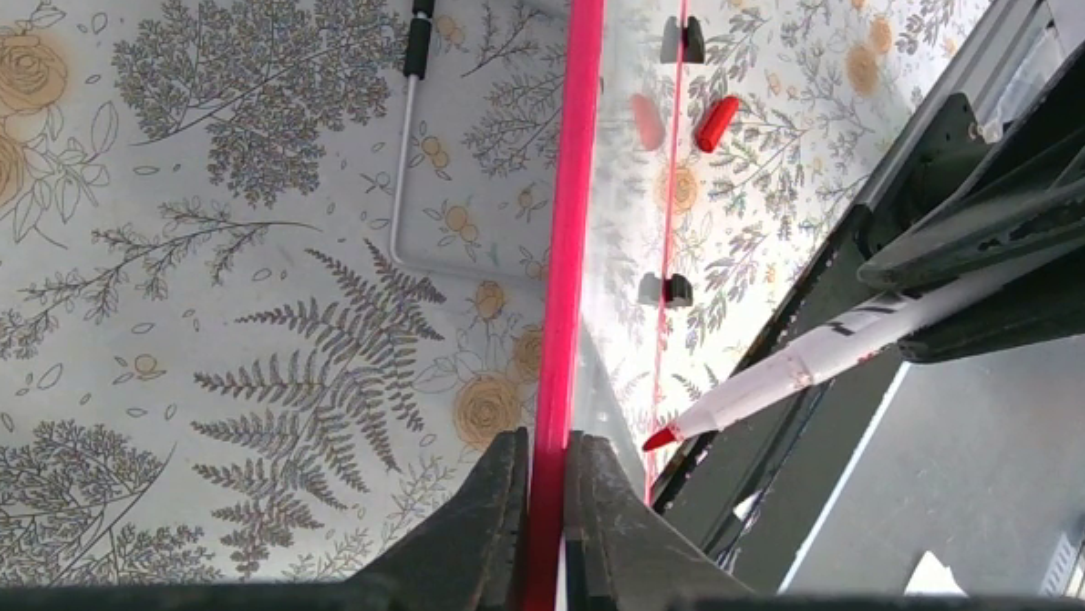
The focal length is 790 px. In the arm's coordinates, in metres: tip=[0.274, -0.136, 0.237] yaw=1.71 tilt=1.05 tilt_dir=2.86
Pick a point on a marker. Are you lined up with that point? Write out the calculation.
Marker: pixel (839, 345)
Going straight down, the gripper lands at: (255, 415)
Error right in the picture ≈ 0.046 m
Error up in the picture ≈ 0.021 m
Picture right, in the arm's axes = (cos(yaw), sin(yaw)) = (cos(1.71), sin(1.71)) = (-0.139, 0.990)
Picture up, in the arm's axes = (-sin(yaw), cos(yaw)) = (-0.990, -0.139)
Move = error right * picture right + error up * picture up = 0.046 * (-0.139, 0.990) + 0.021 * (-0.990, -0.139) = (-0.027, 0.043) m
New position = tip + move = (0.274, -0.136) + (-0.027, 0.043) = (0.247, -0.093) m
Distance to move = sqrt((-0.027)^2 + 0.043^2) = 0.051 m
Lined up (within 0.02 m)? 0.051 >= 0.02, so no
